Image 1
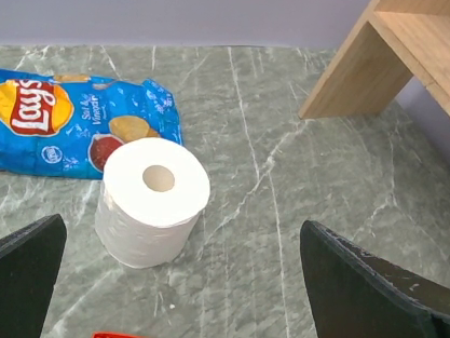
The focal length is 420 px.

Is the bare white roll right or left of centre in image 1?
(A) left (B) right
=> A
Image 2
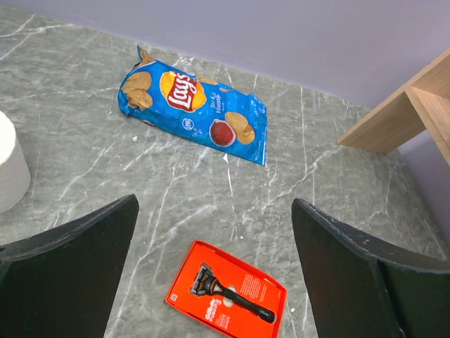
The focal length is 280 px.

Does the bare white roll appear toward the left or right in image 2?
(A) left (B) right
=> A
